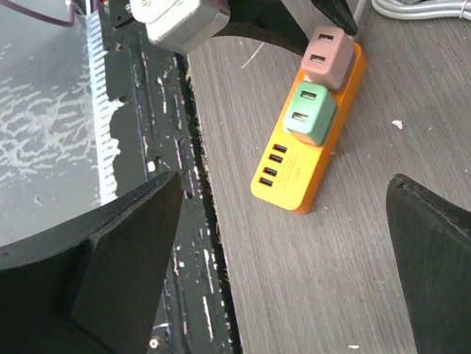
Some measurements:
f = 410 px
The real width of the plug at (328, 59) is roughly four centimetres.
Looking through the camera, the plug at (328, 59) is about thirty-two centimetres away.
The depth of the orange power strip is thirty-five centimetres.
